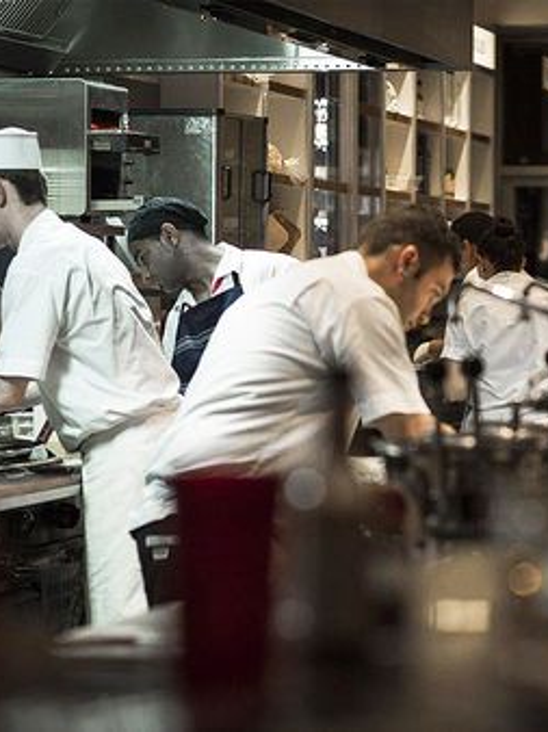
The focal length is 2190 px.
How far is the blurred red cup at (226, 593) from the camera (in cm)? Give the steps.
Opposite edges: (226, 473), (226, 689)
Real size ≈ 17.9 cm
Size in pixels = 689 − 473 = 216 px
Distance = focal length × real size ÷ size in pixels = 2190 × 17.9 ÷ 216 = 181.5 cm
